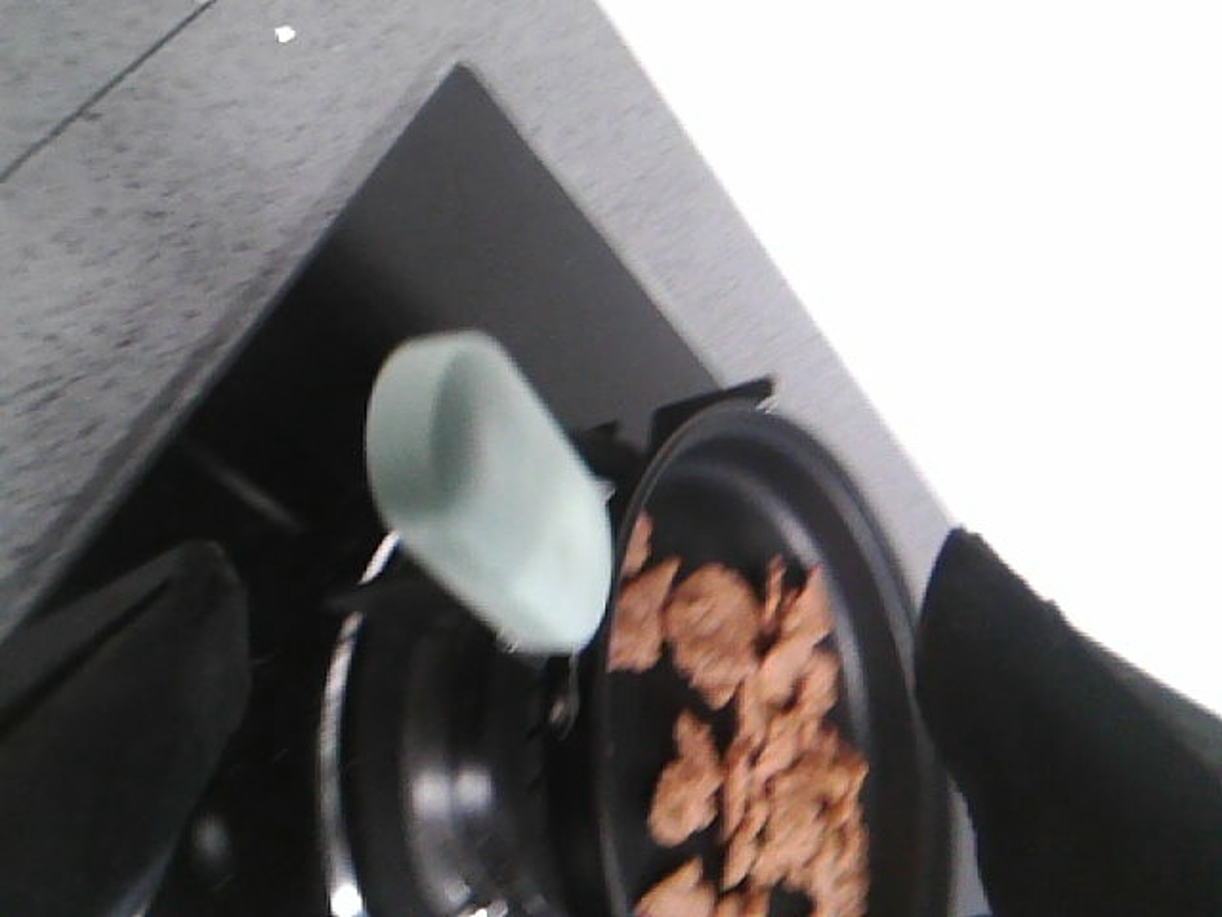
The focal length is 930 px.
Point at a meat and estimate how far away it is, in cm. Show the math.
Pixel: (634, 650)
Edge pixels: (630, 669), (651, 568)
Size in the image = √((651 − 630)² + (669 − 568)²) = 103 px
Physical size ≈ 2.5 cm
Depth = focal length × physical size ÷ size in the image = 930 × 2.5 ÷ 103 = 22.6 cm
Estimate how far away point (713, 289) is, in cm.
42.5
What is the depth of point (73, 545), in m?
0.198
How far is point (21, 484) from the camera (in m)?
0.194
